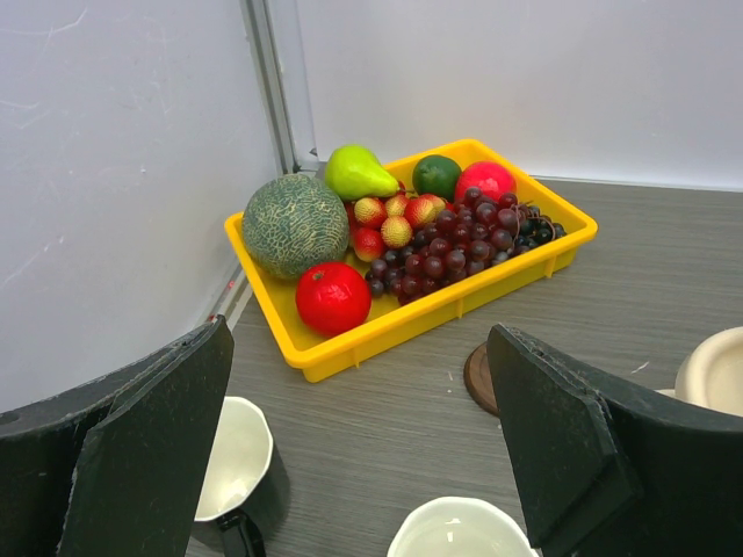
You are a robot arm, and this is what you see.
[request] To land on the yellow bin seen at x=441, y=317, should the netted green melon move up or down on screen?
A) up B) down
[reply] B)
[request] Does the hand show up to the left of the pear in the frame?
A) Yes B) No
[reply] B)
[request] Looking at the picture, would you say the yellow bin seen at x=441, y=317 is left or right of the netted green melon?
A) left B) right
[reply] B)
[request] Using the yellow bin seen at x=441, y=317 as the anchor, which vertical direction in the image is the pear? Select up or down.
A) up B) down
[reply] A)
